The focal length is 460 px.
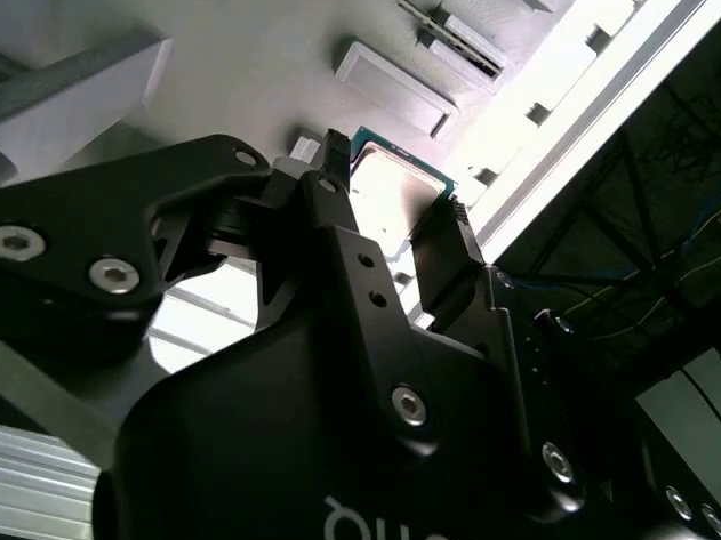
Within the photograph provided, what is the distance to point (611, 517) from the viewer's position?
0.080 m

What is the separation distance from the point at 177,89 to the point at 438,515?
208mm

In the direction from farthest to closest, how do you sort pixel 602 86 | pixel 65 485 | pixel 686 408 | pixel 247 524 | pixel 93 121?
pixel 686 408, pixel 65 485, pixel 602 86, pixel 93 121, pixel 247 524

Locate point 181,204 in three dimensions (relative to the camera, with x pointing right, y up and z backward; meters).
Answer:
(-0.035, 0.013, -0.088)

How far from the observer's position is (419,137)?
0.738 ft

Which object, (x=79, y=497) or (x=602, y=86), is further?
(x=79, y=497)

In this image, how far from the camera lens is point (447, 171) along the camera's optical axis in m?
0.247

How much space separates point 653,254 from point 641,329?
0.708m

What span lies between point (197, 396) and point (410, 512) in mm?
33

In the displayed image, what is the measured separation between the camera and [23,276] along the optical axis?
0.057 m

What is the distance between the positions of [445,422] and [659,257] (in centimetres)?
104.9

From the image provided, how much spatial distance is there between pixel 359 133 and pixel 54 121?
0.284ft

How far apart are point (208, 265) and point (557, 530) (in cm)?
8.7

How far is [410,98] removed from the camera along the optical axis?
0.688 feet

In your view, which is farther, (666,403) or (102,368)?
(666,403)

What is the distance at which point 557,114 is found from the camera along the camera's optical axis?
0.757ft

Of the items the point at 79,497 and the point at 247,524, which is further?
the point at 79,497

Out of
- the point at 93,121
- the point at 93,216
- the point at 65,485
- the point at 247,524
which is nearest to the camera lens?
the point at 247,524

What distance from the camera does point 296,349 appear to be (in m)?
0.075

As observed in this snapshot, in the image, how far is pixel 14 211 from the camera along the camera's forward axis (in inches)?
2.56

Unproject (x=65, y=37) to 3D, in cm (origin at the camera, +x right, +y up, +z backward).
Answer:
(-12.7, 10.1, -19.2)

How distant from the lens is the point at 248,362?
0.226 ft

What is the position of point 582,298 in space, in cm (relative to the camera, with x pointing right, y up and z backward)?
(68.8, -8.9, -140.6)
